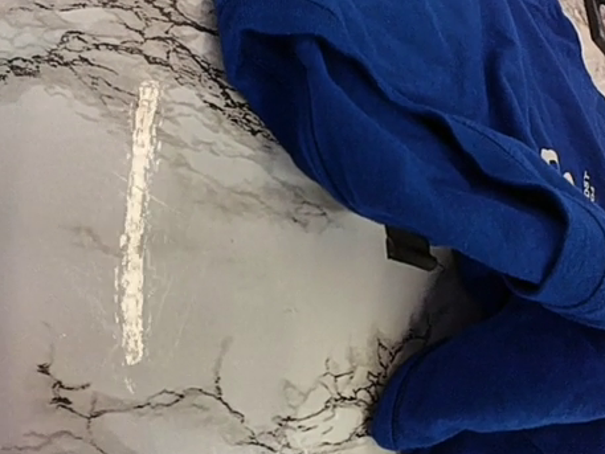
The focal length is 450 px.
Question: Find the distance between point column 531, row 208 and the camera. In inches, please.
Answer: I'd say 4.6 inches.

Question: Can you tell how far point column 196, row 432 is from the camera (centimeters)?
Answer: 12.3 centimeters from the camera.

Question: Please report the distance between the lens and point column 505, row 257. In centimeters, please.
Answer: Close to 11.3 centimeters.

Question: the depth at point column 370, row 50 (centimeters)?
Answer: Looks like 16.9 centimeters.

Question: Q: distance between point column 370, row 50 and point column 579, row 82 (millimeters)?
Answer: About 229 millimeters, straight-line.

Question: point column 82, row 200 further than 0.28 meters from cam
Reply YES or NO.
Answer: NO

